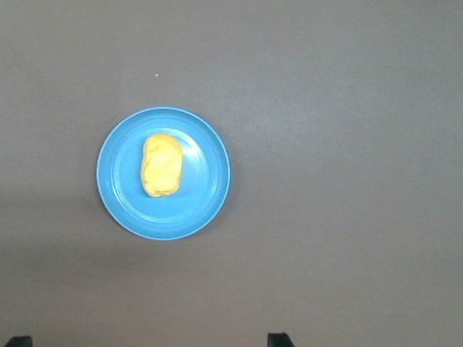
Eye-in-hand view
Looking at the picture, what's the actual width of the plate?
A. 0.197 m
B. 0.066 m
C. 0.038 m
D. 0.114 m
A

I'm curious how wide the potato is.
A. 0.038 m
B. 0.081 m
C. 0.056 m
C

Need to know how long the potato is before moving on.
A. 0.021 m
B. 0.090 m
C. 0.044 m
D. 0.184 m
B

